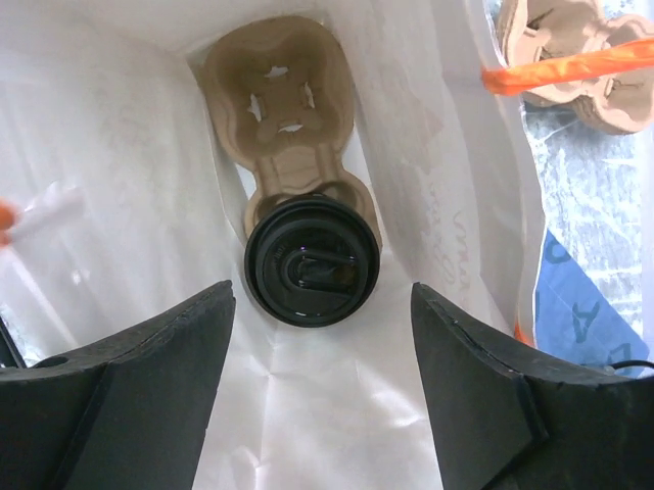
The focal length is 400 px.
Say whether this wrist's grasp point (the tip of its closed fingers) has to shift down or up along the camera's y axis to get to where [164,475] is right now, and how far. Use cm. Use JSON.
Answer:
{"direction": "down", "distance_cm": 3.6}

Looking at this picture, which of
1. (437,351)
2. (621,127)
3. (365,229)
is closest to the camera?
(437,351)

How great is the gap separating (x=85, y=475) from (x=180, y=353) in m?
0.036

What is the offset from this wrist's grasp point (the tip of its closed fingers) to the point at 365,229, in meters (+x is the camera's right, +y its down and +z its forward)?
(0.025, -0.027, 0.109)

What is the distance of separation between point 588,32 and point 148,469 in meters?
0.480

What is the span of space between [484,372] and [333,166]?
0.257 metres

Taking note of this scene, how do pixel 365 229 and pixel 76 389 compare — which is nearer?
pixel 76 389

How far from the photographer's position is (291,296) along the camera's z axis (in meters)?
0.259

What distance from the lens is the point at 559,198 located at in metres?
0.479

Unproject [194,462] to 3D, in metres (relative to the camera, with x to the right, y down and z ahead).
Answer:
(-0.040, 0.063, 0.113)

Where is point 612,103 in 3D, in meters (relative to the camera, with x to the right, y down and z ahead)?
(0.308, -0.155, 0.441)

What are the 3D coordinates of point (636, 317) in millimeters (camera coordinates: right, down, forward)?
(433, 108, 571)

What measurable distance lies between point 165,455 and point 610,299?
0.615 metres

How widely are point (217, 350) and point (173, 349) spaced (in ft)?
0.121

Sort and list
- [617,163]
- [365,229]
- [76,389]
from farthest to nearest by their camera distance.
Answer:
[617,163] → [365,229] → [76,389]

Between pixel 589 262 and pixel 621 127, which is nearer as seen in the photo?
pixel 621 127

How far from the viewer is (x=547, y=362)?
3.07 inches

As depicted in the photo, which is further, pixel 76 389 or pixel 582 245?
pixel 582 245

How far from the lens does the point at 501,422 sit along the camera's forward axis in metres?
0.071

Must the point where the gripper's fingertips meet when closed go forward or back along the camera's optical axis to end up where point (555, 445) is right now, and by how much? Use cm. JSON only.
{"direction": "back", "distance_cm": 9.2}

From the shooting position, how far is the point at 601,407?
0.046m

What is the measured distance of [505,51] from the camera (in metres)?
0.351

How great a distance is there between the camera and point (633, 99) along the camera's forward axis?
42.9 cm

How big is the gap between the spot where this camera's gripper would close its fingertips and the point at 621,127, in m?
0.418

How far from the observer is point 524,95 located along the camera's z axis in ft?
1.222

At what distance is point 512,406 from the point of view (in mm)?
66

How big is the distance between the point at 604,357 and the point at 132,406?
647mm
